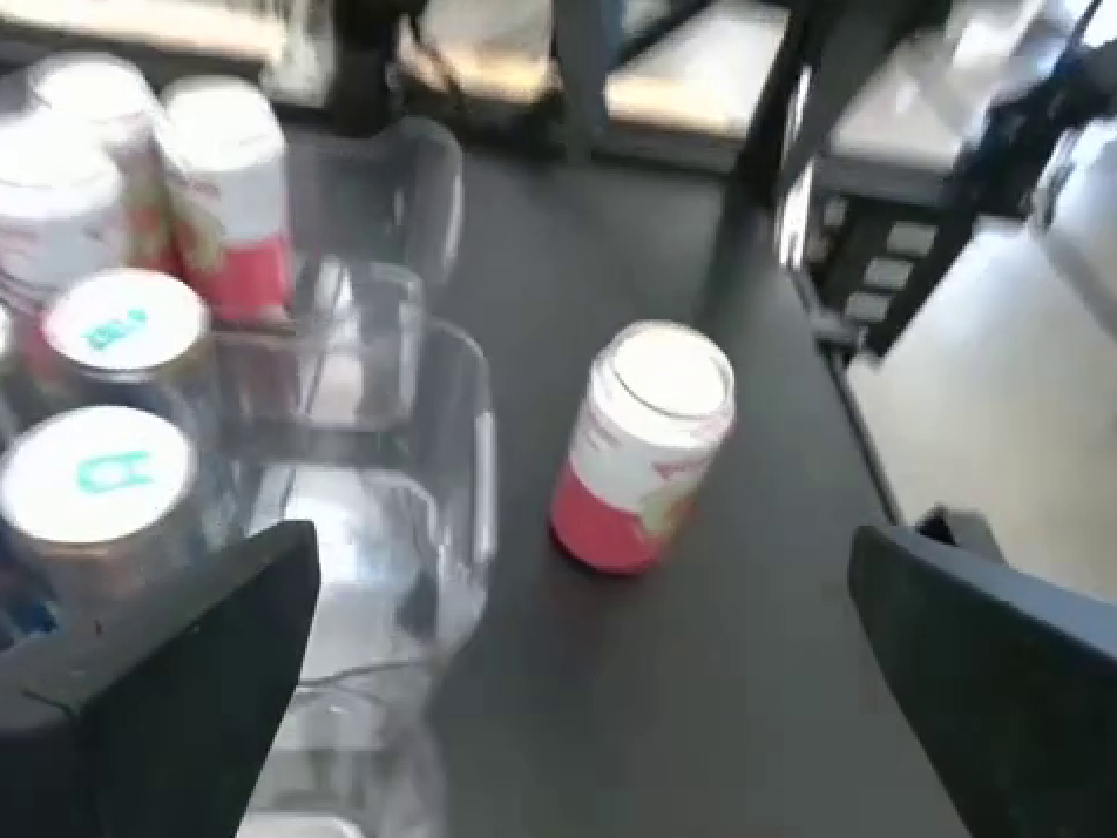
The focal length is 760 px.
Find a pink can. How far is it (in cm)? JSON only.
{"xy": [644, 447], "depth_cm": 32.1}
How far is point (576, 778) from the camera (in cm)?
32.8
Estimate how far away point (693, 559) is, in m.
0.414
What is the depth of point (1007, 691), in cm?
7.9
